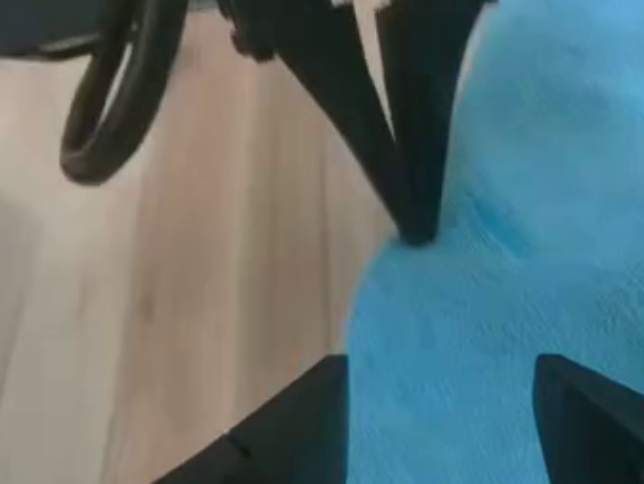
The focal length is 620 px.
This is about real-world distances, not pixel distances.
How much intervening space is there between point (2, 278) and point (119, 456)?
3.77 inches

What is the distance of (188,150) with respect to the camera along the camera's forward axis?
10.54 inches

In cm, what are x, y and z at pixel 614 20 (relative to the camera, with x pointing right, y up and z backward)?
(11.9, 9.0, -24.5)

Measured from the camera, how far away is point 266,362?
211mm

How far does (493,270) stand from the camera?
0.660 ft

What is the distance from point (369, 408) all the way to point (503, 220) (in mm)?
79

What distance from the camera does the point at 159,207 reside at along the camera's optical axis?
0.26 metres

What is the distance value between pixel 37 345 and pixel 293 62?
15.1 cm

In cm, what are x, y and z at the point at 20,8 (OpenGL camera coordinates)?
(-6.5, 5.0, -14.3)

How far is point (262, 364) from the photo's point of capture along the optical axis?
0.21 m

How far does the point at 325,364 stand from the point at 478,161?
149mm

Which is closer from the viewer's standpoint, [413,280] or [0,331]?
[413,280]

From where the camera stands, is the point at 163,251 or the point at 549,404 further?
the point at 163,251

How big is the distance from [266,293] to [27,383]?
0.09 meters

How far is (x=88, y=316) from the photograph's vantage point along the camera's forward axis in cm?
23.9

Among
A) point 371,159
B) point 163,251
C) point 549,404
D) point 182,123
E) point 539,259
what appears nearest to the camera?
point 549,404

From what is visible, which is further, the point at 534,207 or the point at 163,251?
the point at 163,251

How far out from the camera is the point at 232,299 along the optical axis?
0.23 meters

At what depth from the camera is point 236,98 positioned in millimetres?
276

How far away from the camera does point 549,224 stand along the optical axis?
8.15 inches

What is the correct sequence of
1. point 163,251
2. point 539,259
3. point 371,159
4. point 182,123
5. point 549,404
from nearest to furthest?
point 549,404
point 371,159
point 539,259
point 163,251
point 182,123

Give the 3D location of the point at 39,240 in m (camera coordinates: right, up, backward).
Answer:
(-0.114, 0.000, -0.264)
